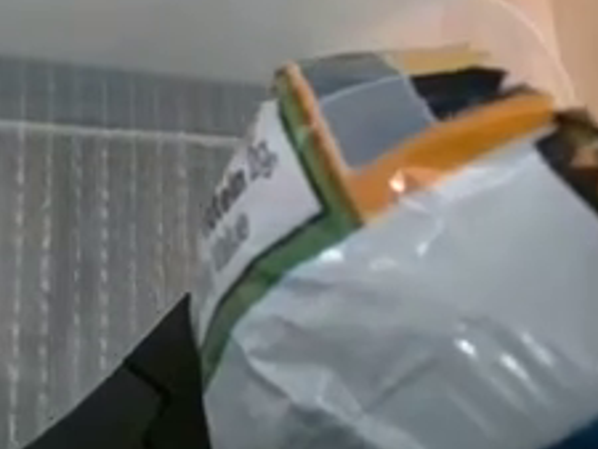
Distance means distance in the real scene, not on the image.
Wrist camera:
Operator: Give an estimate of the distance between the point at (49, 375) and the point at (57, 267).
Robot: 1.1 in
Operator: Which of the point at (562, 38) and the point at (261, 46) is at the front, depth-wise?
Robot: the point at (261, 46)
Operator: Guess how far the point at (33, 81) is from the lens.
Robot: 8.5 in
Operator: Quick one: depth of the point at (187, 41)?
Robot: 7.8 in
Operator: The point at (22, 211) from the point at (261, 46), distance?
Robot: 2.9 in
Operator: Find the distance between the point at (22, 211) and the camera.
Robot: 8.3 in
